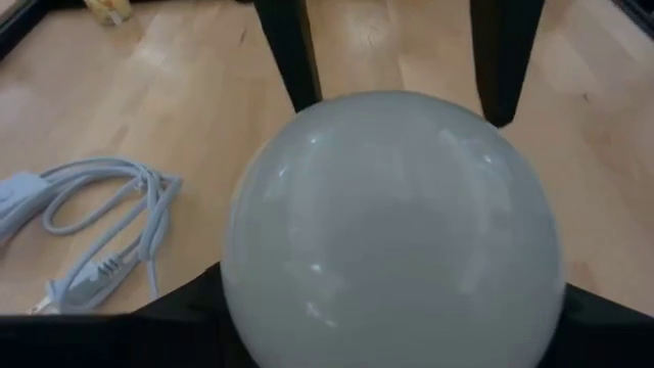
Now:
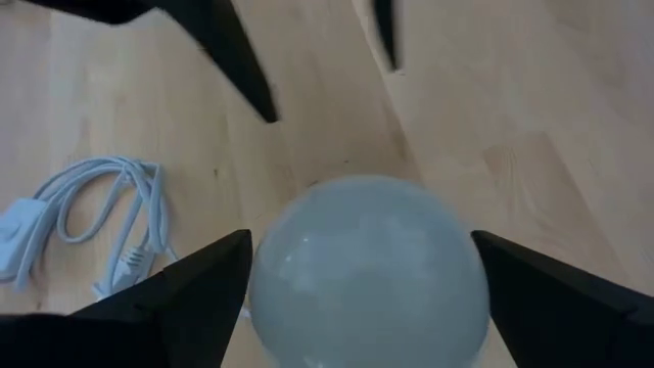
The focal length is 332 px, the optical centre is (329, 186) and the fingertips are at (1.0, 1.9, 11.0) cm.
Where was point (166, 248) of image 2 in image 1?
[150, 261]
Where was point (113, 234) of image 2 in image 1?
[96, 236]
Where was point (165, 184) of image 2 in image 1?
[174, 202]
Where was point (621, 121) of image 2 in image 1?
out of view
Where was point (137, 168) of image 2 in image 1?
[154, 177]
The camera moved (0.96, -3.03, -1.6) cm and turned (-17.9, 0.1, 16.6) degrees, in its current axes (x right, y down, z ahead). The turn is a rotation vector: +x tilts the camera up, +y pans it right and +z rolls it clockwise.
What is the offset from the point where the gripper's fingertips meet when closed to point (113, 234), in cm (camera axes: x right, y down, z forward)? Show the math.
In image 1: (96, 236)
Lens distortion: small
Without the rotation = (96, 236) rotated by (17.9, -0.1, -16.6) degrees = (110, 196)
Disparity in y = 196 − 234 = -38 px
Pixels from centre = 196 − 186 = 10 px
Depth = (focal length × move down − pixels from centre × move ahead) / disparity = (332 × (-3.03) − 10 × (-1.6)) / (-38) = (-1005.96 − (-16)) / (-38) = -989.96 / (-38) = 26.1 cm
Right of the camera ≈ -17.1 cm
Down from the camera ≈ 3.8 cm
From the fingertips = (right, down, depth) − fingertips = (-17.1, 3.8, 26.1) − (1.0, 1.9, 11.0) = (-18.1, 1.9, 15.1) cm
Would the fingertips close on that exact spot? no
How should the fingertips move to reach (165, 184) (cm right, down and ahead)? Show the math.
In image 1: (174, 202)
Lens distortion: small
Without the rotation = (174, 202) rotated by (17.9, -0.1, -16.6) degrees = (167, 143)
Disparity in y = 143 − 184 = -41 px
Pixels from centre = 143 − 186 = -43 px
Depth = (focal length × move down − pixels from centre × move ahead) / disparity = (332 × (-3.03) − (-43) × (-1.6)) / (-41) = (-1005.96 − 68.8) / (-41) = -1074.76 / (-41) = 26.2 cm
Right of the camera = (x − centre x) × depth / focal length = (165 − 329) × 26.2 / 332 = -12.9 cm
Down from the camera = (y − centre y) × depth / focal length = (184 − 186) × 26.2 / 332 = -0.2 cm
From the fingertips = (right, down, depth) − fingertips = (-12.9, -0.2, 26.2) − (1.0, 1.9, 11.0) = (-13.9, -2.1, 15.2) cm
Would the fingertips close on that exact spot? no
